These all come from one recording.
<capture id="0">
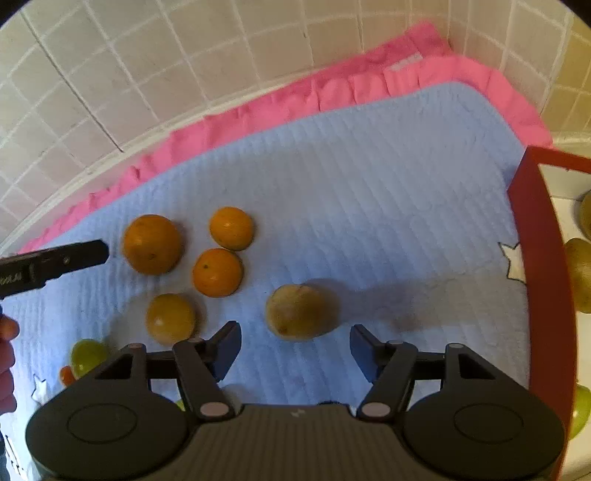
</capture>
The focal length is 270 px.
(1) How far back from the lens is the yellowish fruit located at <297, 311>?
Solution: I'd estimate 189 mm.
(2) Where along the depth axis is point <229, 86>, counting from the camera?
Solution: Looks like 308 mm.
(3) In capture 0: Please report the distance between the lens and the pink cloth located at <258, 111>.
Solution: 320 mm or so.
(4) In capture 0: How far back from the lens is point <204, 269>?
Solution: Close to 219 mm.
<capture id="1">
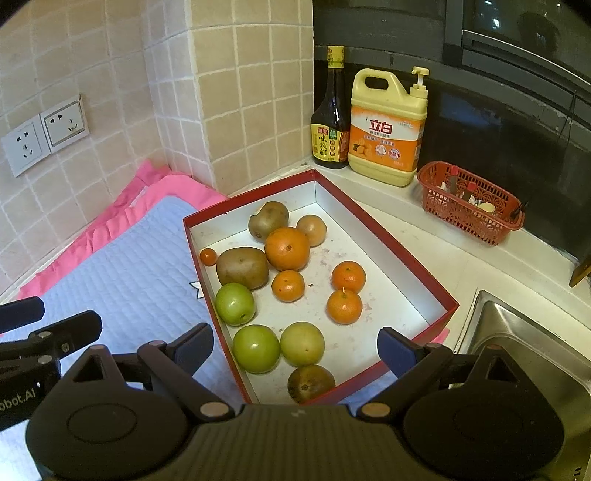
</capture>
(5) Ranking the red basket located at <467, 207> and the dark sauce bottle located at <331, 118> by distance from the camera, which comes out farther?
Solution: The dark sauce bottle.
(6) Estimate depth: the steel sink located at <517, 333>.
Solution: Roughly 341 mm from the viewpoint.
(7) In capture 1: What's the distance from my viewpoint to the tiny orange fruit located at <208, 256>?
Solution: Its depth is about 394 mm.
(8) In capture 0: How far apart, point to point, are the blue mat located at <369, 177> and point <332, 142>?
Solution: Estimated: 63 mm.
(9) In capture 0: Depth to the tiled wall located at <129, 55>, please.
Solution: Roughly 217 mm.
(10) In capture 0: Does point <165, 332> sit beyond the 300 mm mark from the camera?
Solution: no
